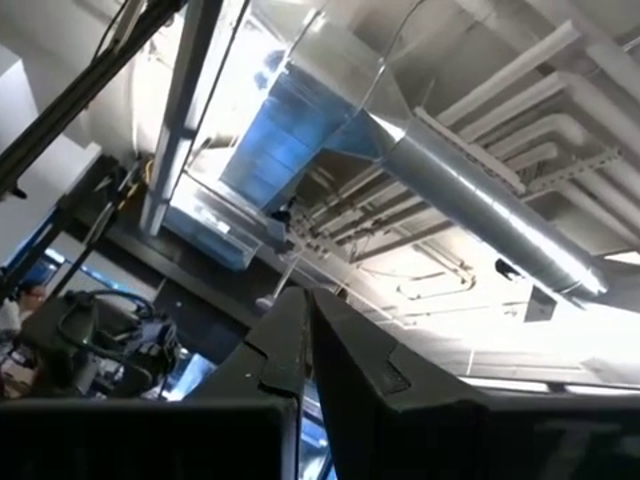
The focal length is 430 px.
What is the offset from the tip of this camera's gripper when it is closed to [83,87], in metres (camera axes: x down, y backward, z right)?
(-0.299, -0.642, -0.434)

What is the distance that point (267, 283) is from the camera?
4567mm

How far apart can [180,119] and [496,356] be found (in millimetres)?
3139

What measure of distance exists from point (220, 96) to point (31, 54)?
1.692 meters

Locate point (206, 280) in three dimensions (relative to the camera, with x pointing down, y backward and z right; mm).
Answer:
(409, -4290, -1155)

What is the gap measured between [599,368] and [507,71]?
7.083ft

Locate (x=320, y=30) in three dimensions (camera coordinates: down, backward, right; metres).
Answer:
(-1.073, -2.215, -0.001)

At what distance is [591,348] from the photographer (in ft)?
9.730

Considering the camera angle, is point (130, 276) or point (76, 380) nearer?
point (76, 380)

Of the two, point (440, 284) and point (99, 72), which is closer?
point (99, 72)

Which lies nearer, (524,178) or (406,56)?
(406,56)

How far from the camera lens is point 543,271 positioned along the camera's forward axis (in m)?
2.460

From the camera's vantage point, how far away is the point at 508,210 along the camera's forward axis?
2.277 meters

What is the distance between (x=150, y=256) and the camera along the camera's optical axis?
4.089m

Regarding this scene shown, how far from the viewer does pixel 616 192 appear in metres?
2.340

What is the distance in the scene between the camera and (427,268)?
11.735 ft

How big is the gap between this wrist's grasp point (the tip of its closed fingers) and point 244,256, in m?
4.310

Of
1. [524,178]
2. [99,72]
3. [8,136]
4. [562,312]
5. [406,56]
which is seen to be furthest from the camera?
[8,136]

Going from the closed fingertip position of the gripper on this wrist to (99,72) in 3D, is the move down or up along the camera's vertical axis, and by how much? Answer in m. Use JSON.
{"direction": "up", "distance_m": 0.335}

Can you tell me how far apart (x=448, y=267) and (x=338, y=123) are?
1.655 meters

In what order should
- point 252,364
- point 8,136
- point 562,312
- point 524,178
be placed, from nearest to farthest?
point 252,364, point 524,178, point 562,312, point 8,136

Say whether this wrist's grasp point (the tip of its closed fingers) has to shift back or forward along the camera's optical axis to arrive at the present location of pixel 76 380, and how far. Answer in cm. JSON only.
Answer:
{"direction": "forward", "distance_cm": 33.0}

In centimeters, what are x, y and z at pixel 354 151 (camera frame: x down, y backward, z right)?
(-48.3, -239.1, 17.7)

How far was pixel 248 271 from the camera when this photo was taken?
451.3 centimetres

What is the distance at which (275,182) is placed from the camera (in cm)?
307.3

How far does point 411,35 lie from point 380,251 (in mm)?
1899

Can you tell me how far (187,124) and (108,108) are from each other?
1.141 m
